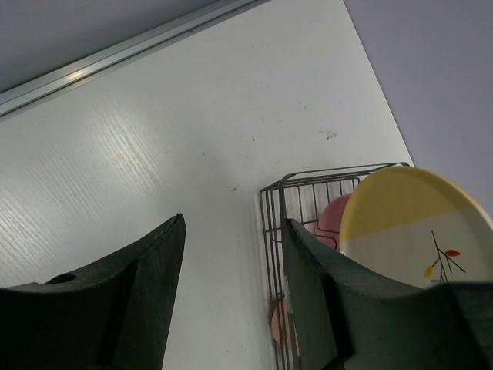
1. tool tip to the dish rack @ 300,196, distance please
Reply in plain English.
The dish rack @ 300,196 is located 0.375 m from the end effector's fingertips.
